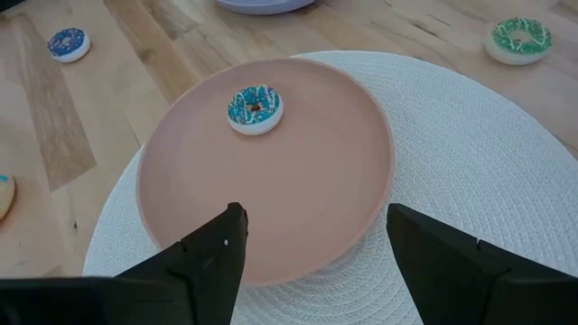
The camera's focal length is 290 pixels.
Is the statement 'the green mini donut at x=518, y=38 is to the left of the gripper, as the camera sees it' true or false?
False
Which arrow key, left or right, moves a cursor on this image from the mini blue donut at x=255, y=107 toward the green mini donut at x=518, y=38?
Right
If the photo were a map with north at the top, would the green mini donut at x=518, y=38 be south of the mini blue donut at x=255, y=107?
No
